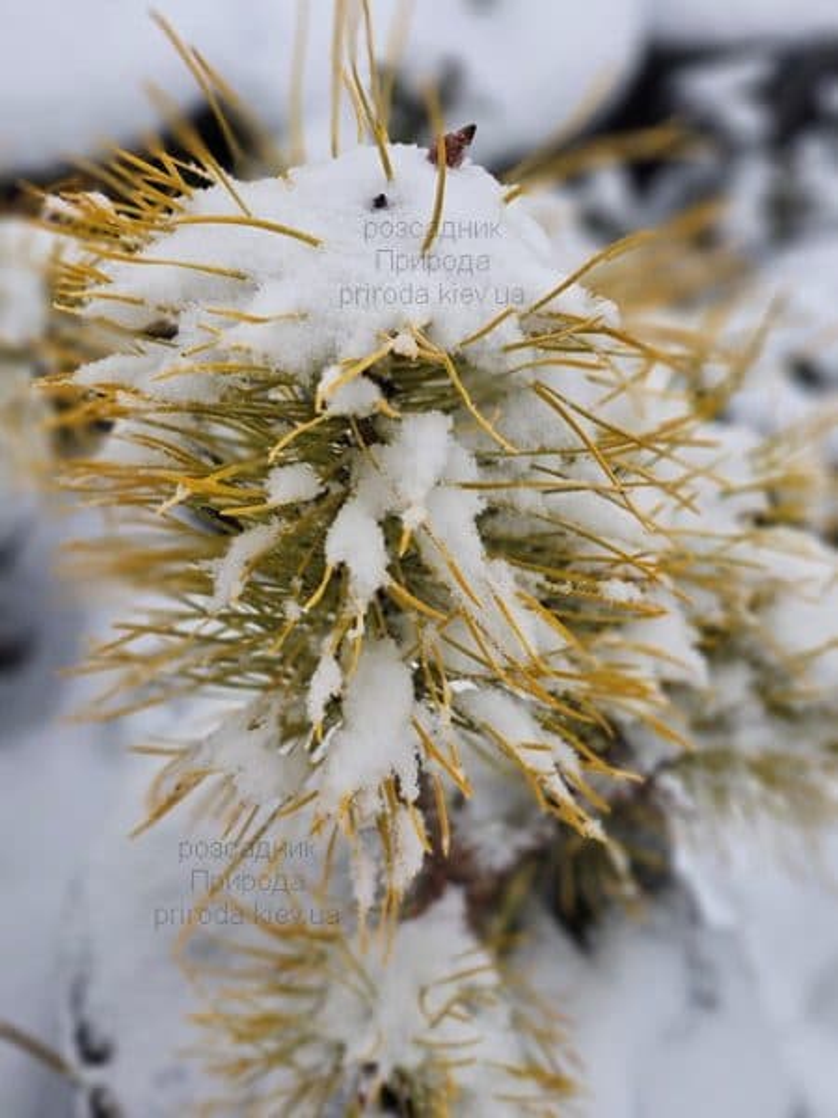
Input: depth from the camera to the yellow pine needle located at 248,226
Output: I'd estimate 10.8in.
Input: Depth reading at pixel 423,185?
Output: Pixel 423,185 sits about 11.0in away.
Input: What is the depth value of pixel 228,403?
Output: It's about 11.2in away.
